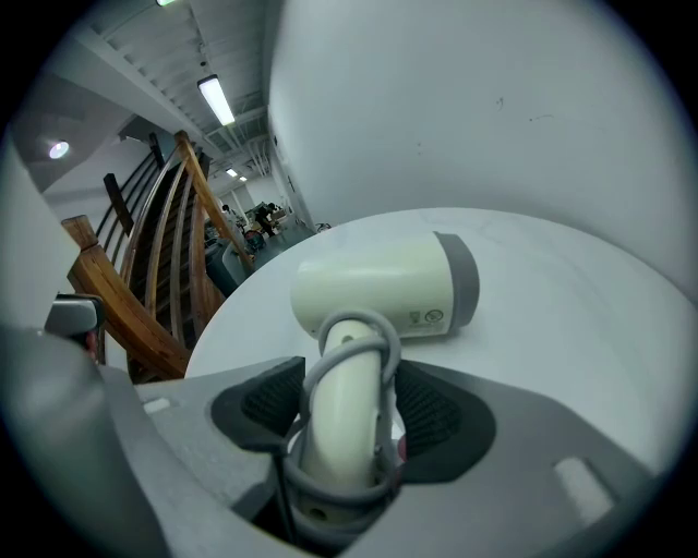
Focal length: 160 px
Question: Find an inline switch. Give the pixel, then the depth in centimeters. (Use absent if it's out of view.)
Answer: absent

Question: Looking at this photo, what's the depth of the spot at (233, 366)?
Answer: 15.3 cm

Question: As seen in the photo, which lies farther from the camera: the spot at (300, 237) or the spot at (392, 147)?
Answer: the spot at (300, 237)

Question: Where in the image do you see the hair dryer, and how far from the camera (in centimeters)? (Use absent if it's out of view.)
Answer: (382, 287), 9.3 cm

